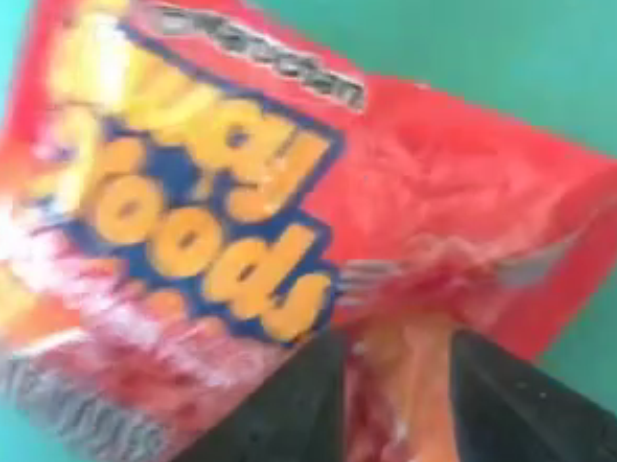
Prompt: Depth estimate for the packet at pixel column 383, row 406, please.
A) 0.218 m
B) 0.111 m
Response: B

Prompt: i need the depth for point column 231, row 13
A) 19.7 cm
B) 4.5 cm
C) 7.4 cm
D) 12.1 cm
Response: D

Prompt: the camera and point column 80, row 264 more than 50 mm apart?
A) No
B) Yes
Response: B

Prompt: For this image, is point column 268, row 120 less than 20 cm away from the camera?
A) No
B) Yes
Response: B

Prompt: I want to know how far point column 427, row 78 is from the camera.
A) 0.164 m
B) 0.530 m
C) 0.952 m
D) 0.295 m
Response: A

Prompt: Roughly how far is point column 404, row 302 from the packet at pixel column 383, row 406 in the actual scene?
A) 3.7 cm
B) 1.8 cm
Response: B

